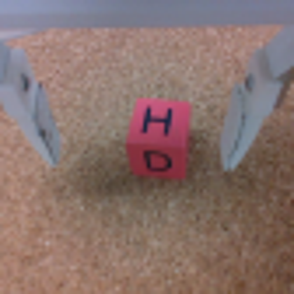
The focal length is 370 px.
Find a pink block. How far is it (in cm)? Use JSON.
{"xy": [176, 138], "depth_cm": 20.5}
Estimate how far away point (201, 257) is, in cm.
20.3
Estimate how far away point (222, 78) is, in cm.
28.5
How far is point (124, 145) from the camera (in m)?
0.255
